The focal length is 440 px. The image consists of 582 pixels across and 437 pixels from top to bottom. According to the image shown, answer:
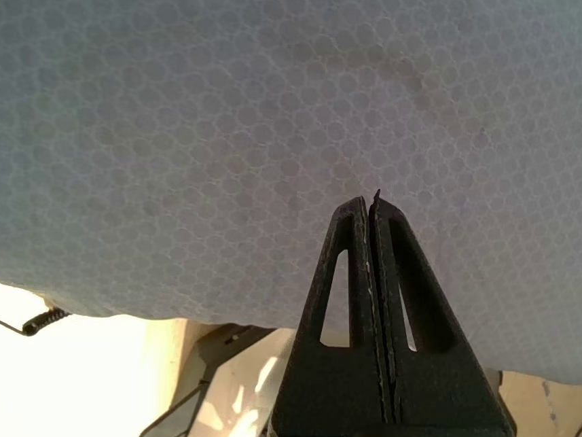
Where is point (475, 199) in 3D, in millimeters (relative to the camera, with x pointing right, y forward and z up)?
(84, 194, 9)

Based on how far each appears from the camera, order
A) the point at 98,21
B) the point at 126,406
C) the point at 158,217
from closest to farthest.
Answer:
1. the point at 98,21
2. the point at 158,217
3. the point at 126,406

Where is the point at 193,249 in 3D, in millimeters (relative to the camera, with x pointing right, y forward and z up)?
(-40, 186, -13)

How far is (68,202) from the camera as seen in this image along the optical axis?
0.568 ft

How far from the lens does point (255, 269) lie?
0.195 m

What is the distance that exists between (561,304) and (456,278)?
0.074 meters

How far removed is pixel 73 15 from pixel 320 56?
0.082 meters

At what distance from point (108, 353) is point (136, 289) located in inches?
22.43

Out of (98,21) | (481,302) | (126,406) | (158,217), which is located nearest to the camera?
(98,21)

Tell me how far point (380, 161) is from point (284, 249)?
0.180ft

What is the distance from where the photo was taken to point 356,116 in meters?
0.170

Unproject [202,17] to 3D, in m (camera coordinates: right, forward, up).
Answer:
(-0.029, 0.153, 0.067)

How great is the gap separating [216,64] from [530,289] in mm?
189

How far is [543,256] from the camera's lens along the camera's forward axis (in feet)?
0.703

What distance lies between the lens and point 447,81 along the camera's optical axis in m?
0.174

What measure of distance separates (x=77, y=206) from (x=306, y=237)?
0.089 meters

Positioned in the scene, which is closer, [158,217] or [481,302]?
[158,217]

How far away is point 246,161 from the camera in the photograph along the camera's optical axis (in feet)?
0.557

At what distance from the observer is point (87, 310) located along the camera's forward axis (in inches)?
8.84

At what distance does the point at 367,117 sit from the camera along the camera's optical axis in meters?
0.171

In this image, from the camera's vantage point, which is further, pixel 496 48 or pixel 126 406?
pixel 126 406

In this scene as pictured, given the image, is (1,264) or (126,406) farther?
(126,406)

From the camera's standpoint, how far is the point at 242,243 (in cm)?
18.7
